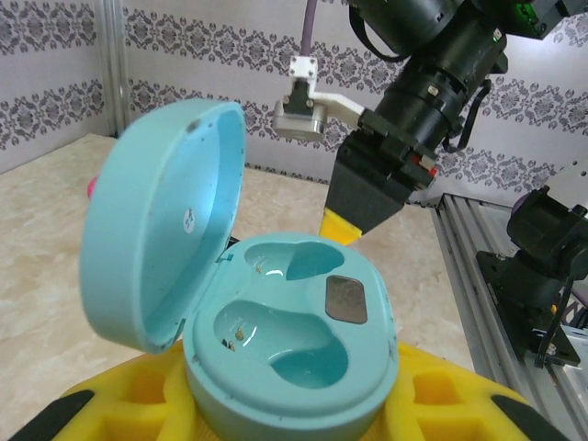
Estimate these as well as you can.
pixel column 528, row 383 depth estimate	0.37 m
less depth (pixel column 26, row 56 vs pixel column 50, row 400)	pixel column 50, row 400
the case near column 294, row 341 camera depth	0.07 m
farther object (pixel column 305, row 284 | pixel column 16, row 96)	pixel column 16, row 96
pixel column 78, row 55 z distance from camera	0.67 m
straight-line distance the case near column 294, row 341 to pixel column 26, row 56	0.71 m
